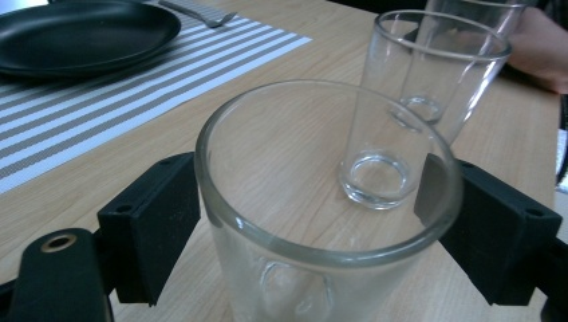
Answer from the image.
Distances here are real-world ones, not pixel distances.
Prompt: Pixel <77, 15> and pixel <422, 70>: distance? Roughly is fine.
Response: About 17 inches.

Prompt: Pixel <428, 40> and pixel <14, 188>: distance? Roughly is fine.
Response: About 11 inches.

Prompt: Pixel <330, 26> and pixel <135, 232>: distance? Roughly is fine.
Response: About 18 inches.

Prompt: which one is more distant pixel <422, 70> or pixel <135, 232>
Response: Pixel <422, 70>.

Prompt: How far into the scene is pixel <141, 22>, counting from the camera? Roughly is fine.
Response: About 15 inches.

